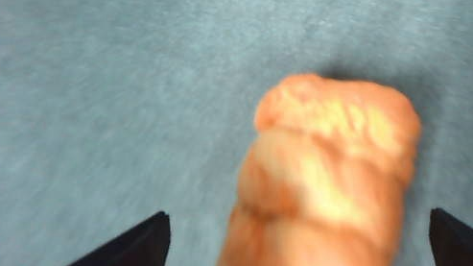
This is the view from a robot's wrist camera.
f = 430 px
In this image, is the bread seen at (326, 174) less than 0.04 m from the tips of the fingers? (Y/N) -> Y
